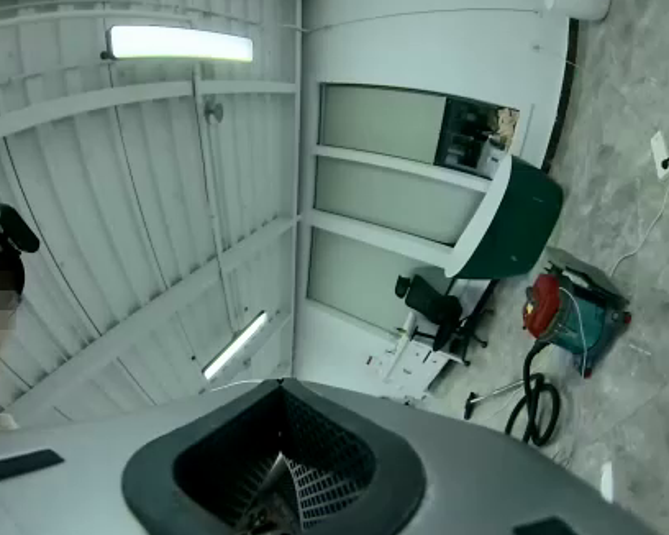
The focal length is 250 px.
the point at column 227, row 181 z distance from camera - 2.2 metres
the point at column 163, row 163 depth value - 1.5 metres
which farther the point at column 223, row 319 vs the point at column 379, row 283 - the point at column 379, row 283
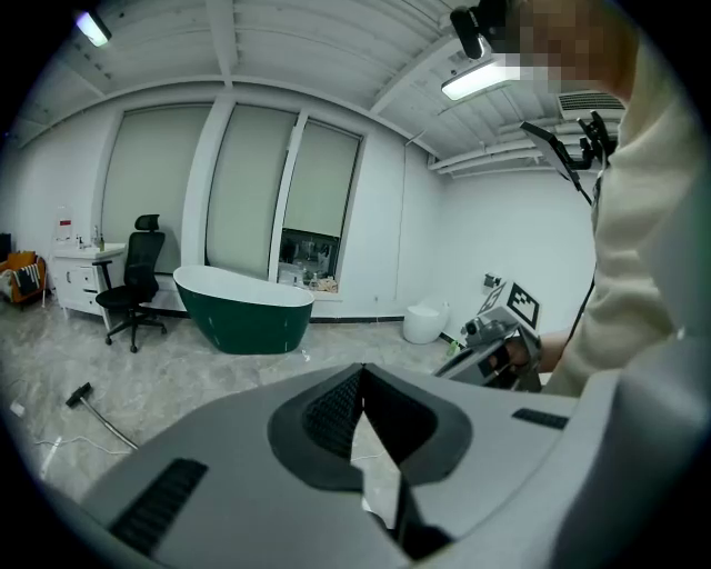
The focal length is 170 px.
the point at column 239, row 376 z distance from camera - 1.0 metres
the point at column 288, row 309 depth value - 1.3 metres
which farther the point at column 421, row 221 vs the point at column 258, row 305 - the point at column 421, row 221
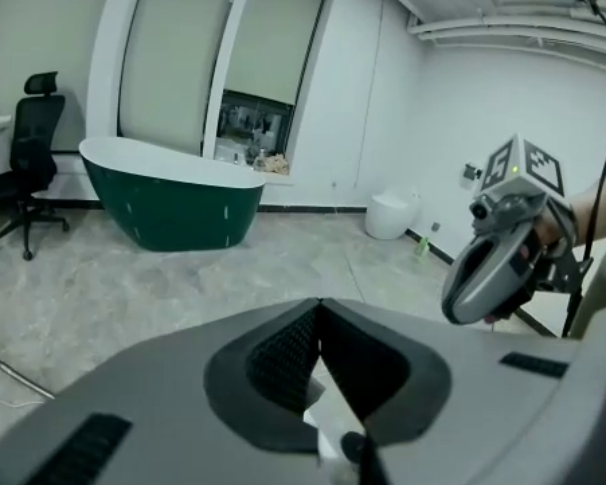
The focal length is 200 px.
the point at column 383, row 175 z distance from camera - 2.5 metres
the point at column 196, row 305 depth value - 1.1 metres
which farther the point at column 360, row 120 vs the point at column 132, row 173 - the point at column 360, row 120
